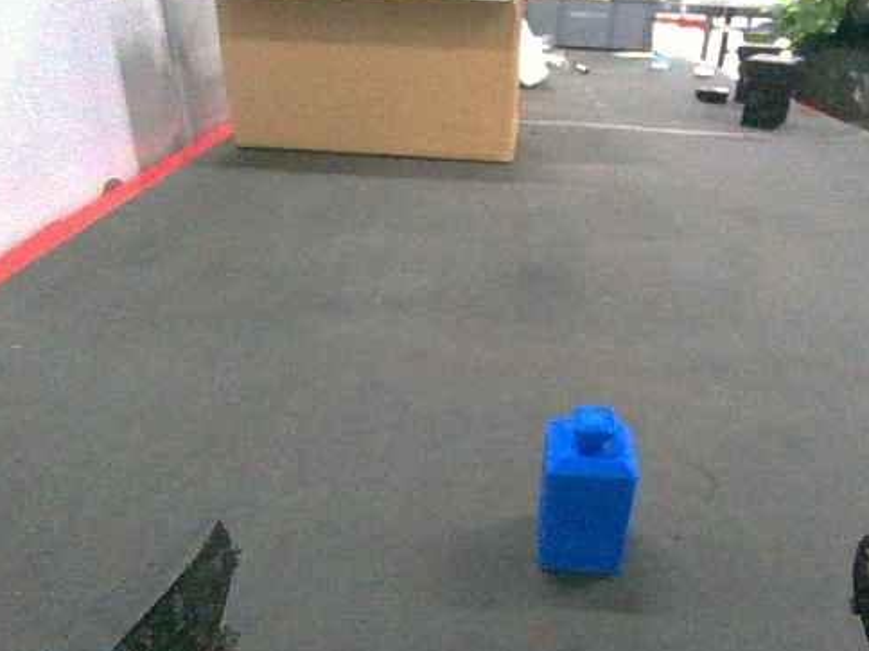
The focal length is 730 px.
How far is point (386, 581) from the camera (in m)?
0.388
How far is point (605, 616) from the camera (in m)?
0.373
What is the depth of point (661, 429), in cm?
52.0
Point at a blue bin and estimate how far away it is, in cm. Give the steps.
Location: (588, 465)
Opposite edges: (543, 485), (634, 494)
Span in pixels = sqrt((634 - 543)^2 + (494 - 485)^2) = 91 px
Physical span ≈ 4.6 cm
Distance from the camera = focal length * physical span / span in pixels = 730 * 4.6 / 91 = 36.9 cm
